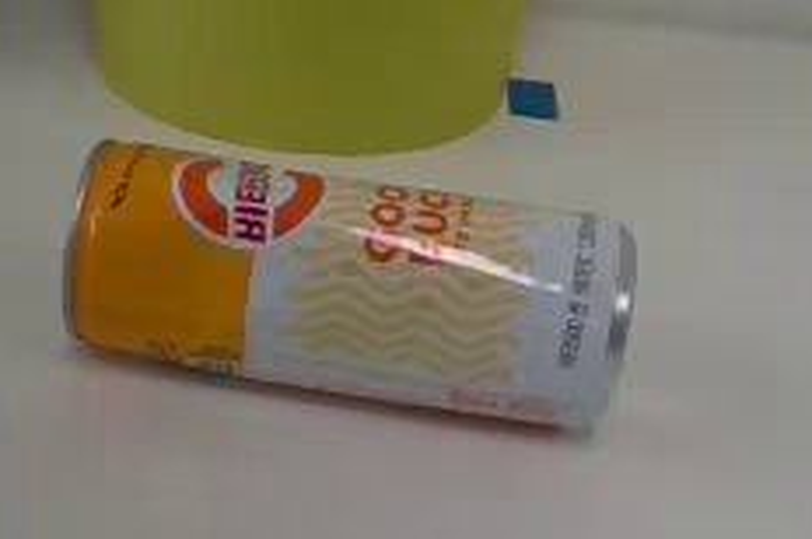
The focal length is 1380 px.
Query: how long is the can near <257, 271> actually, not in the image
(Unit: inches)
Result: Best guess, 5.2 inches.
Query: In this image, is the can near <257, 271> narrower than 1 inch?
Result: no
